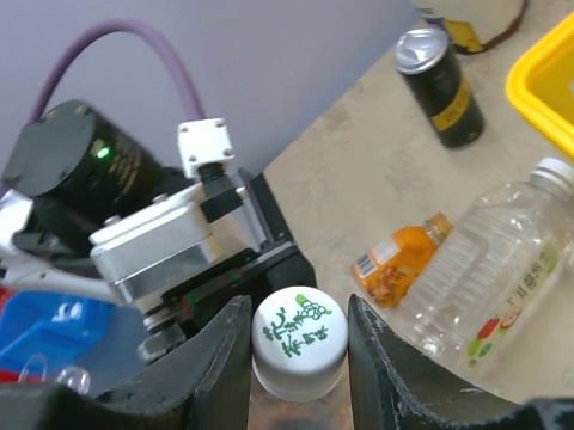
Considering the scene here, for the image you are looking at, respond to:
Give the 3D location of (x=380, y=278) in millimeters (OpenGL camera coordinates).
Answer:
(100, -68, -494)

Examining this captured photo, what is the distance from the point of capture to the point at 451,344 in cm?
40.1

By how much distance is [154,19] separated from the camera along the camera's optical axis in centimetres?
61.4

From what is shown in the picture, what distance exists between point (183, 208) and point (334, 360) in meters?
0.08

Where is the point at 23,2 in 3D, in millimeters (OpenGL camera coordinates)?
(-302, 243, -563)

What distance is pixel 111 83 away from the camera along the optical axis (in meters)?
0.65

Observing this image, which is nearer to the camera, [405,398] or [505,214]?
[405,398]

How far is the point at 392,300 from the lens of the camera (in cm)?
50.3

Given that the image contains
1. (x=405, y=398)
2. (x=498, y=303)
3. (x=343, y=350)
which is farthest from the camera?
(x=498, y=303)

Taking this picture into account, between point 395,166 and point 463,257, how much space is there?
220 millimetres

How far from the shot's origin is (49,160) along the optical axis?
0.23m

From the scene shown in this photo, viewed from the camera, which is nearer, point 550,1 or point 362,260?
point 362,260

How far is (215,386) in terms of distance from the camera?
0.247 feet

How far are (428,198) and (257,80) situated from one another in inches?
12.31

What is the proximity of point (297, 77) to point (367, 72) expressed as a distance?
109mm

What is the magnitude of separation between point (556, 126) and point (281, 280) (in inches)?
6.49

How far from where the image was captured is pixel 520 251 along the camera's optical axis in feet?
1.30

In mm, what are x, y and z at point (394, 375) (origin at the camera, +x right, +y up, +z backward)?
(19, -28, -80)

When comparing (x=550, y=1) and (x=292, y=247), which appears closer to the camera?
(x=292, y=247)

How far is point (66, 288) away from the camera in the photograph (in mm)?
509

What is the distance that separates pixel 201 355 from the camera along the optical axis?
0.09m

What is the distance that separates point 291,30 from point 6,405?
2.282ft

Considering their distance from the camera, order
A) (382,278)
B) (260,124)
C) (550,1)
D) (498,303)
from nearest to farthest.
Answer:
(498,303)
(382,278)
(550,1)
(260,124)
